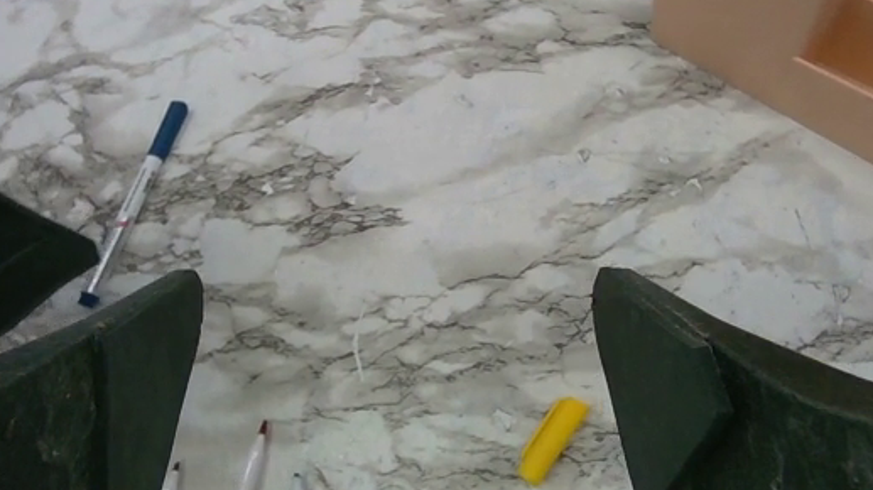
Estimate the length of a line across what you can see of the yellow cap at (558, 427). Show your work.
True span ~ 4.1 cm
Endpoints: (523, 479), (577, 399)
Span in pixels = sqrt((577 - 523)**2 + (479 - 399)**2) = 97 px
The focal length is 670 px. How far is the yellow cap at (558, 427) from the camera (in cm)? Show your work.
Depth = focal length * true span / span in pixels = 670 * 4.1 / 97 = 28.3 cm
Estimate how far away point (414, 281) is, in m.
0.35
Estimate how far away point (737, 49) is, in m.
0.33
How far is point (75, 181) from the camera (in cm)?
43.7
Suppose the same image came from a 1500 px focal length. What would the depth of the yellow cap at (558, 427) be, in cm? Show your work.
Depth = focal length * true span / span in pixels = 1500 * 4.1 / 97 = 63.4 cm
